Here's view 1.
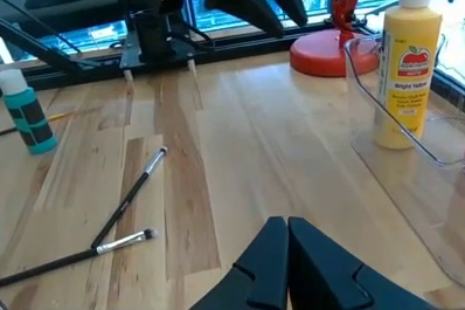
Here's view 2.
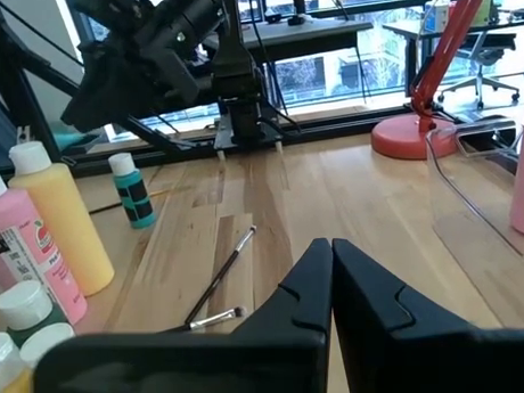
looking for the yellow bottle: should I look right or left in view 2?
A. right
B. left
B
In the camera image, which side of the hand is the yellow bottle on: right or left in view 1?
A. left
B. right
B
